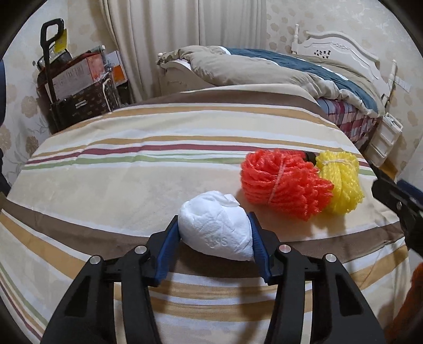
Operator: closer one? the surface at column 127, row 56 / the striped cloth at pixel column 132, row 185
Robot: striped cloth at pixel column 132, row 185
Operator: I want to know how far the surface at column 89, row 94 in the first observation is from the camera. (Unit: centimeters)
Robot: 64.1
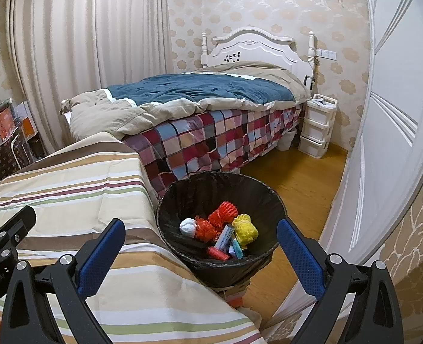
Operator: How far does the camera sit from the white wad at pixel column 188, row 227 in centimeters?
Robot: 40.2
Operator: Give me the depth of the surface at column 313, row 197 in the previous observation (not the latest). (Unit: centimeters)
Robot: 10.1
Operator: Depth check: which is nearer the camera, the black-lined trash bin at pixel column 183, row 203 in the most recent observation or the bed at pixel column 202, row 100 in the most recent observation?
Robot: black-lined trash bin
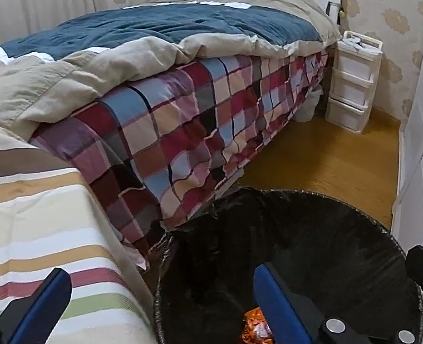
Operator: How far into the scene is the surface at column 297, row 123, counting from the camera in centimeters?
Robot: 161.7
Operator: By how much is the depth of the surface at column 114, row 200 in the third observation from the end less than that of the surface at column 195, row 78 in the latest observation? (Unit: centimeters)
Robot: 41.5
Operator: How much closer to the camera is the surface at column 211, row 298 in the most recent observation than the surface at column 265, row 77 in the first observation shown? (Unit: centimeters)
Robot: 4.7
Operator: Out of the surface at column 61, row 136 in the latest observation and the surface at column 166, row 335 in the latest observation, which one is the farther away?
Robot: surface at column 61, row 136 in the latest observation
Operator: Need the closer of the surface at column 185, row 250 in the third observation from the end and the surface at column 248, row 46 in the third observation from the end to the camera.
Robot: surface at column 185, row 250 in the third observation from the end
